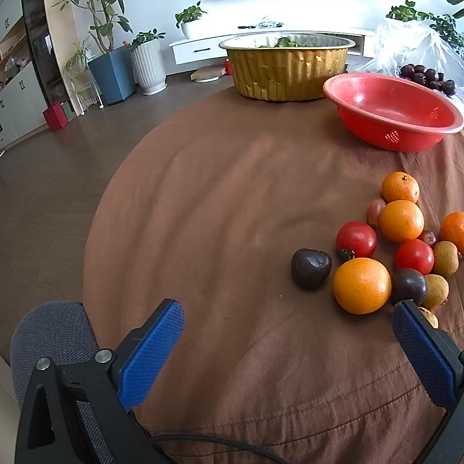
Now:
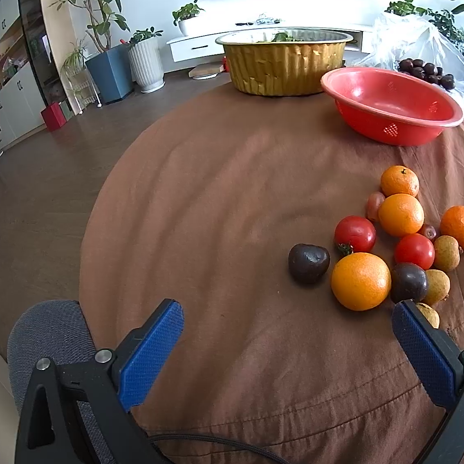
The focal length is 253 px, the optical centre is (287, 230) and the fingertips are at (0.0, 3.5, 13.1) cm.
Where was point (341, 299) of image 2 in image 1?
[342, 303]
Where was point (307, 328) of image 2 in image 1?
[308, 332]
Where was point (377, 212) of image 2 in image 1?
[378, 218]
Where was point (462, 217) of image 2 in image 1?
[462, 223]
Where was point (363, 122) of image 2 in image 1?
[364, 128]
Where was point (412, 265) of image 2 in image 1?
[412, 270]
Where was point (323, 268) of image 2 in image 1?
[324, 273]
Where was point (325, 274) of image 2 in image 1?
[327, 278]
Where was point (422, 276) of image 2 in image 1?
[422, 281]
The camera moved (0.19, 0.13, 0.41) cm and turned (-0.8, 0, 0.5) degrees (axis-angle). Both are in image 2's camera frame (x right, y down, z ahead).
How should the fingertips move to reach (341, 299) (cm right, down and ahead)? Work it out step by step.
In image 1: (342, 303)
Lens distortion: small
With the camera's turn undone = (342, 303) rotated by (0.8, 0, -0.5) degrees = (342, 299)
Parallax in x = 342 - 341 = 1 px, too small to triangulate
Depth: about 15.2 cm
Right of the camera: about 3.4 cm
Down from the camera: about 4.3 cm
Offset = (right, down, depth) - fingertips = (3.4, 4.3, 15.2) - (0.0, 3.5, 13.1) = (3.4, 0.8, 2.1) cm
Between the fingers? no
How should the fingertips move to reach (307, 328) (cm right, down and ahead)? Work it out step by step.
In image 1: (308, 332)
Lens distortion: small
With the camera's turn undone = (308, 332) rotated by (0.8, 0, -0.5) degrees = (309, 328)
Parallax in x = 309 - 307 = 2 px, too small to triangulate
Depth: about 15.9 cm
Right of the camera: about 1.3 cm
Down from the camera: about 6.5 cm
Offset = (right, down, depth) - fingertips = (1.3, 6.5, 15.9) - (0.0, 3.5, 13.1) = (1.3, 3.0, 2.8) cm
Between the fingers? no
